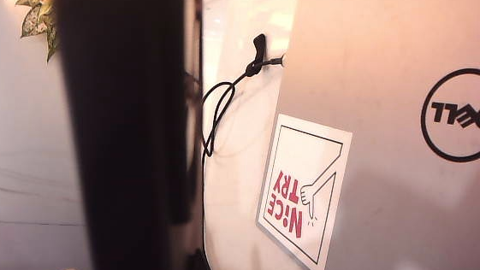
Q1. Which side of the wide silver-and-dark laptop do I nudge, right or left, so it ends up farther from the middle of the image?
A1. left

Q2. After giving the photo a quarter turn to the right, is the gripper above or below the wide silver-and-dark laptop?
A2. above

